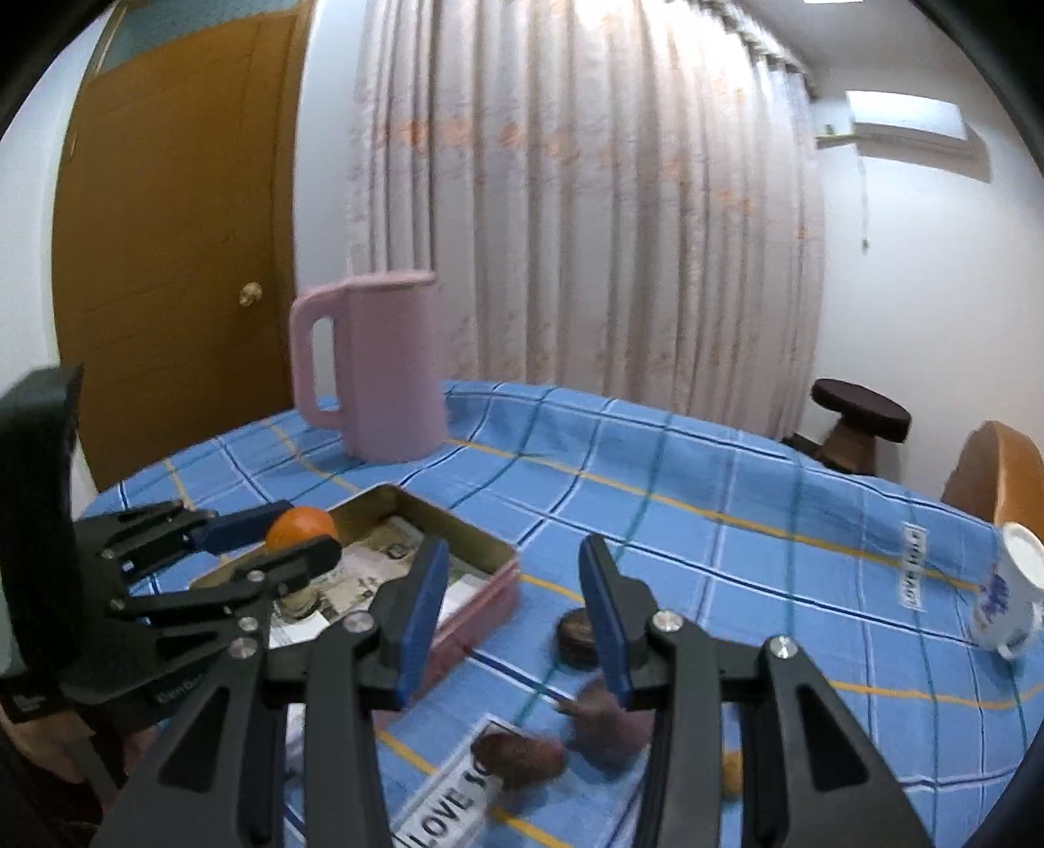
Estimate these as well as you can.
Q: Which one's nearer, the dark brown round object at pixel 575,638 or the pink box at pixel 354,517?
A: the dark brown round object
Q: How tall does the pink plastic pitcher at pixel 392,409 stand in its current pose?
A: 20.0 cm
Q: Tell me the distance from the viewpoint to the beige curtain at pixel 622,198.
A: 110.6 cm
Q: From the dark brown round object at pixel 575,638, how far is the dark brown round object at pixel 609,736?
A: 7.3 cm
